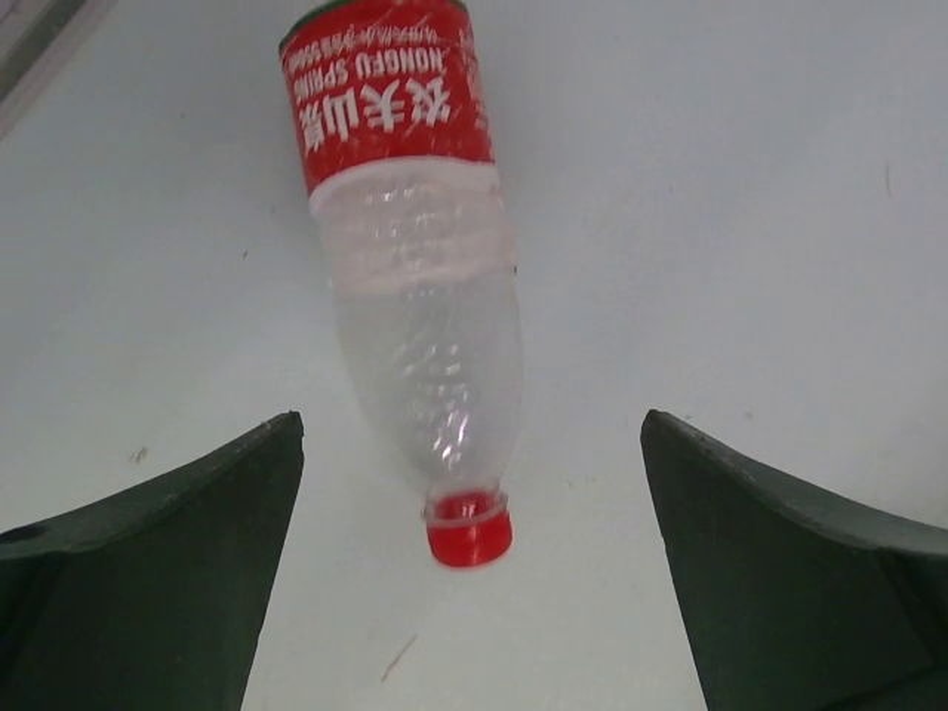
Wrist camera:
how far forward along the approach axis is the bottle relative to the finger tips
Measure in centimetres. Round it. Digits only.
8
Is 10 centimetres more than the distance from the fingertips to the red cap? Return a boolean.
true
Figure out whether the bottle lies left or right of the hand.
left
